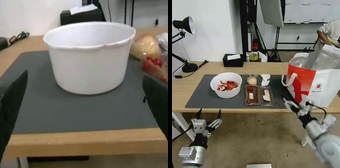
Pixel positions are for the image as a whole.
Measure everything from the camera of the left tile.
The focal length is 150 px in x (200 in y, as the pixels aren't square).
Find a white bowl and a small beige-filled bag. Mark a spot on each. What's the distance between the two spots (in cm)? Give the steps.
White bowl: pixel (90, 57), depth ≈ 31.5 cm
Small beige-filled bag: pixel (144, 45), depth ≈ 47.0 cm
Offset in the image plane ≈ 19.4 cm
Depth offset = 47.0 − 31.5 = 15.5 cm
Total distance = √(offset in the image plane² + depth offset²) = √(19.4² + 15.5²) = 24.8 cm
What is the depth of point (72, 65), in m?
0.33
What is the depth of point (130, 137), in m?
0.26
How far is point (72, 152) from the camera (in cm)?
26.6
